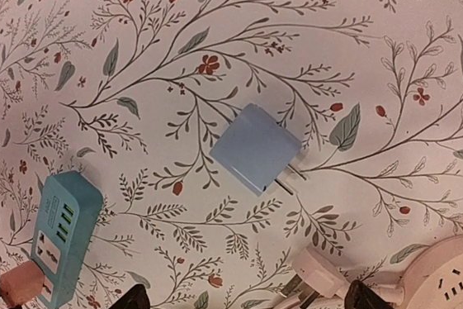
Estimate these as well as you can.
**Question:** If you had to point to where the white plug is, would you point right or left of centre?
Options: left | right
**Answer:** right

**Question:** If this image were a map with north pointing up, which of the white plug or the blue charger would lie further north?
Options: the blue charger | the white plug
**Answer:** the blue charger

**Question:** If arms enter from the left and right edges of the photo and the nearer arm always does the grasp, should the right arm take the white plug?
Options: no | yes
**Answer:** yes

